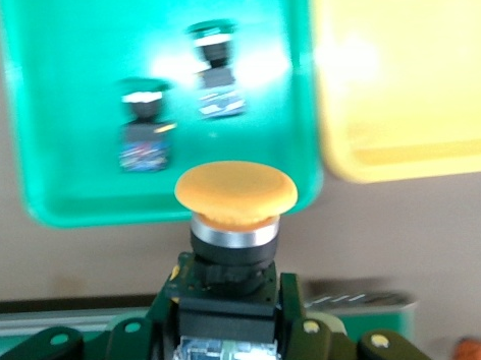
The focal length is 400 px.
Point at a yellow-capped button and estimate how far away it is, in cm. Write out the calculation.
Pixel: (236, 195)
Edges: (176, 195), (297, 195)
Span in the image = 297 − 176 = 121 px
True span ≈ 4.1 cm
Distance = focal length × true span / span in the image = 400 × 4.1 / 121 = 13.6 cm
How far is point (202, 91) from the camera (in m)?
0.324
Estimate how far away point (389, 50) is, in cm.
35.3
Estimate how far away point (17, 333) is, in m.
0.304
